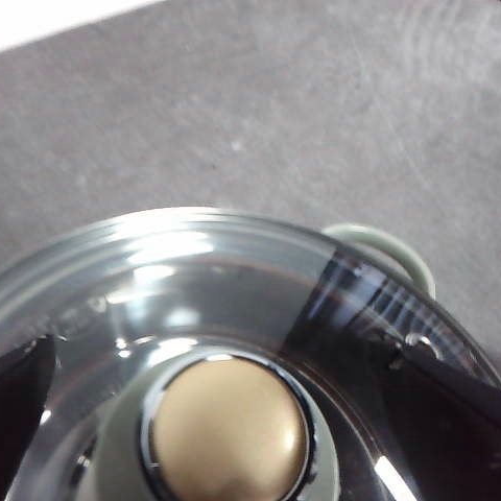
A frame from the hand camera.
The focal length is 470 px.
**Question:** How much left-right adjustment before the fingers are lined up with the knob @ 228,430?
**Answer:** right: 0.3 centimeters

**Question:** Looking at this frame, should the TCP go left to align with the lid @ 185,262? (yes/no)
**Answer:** yes

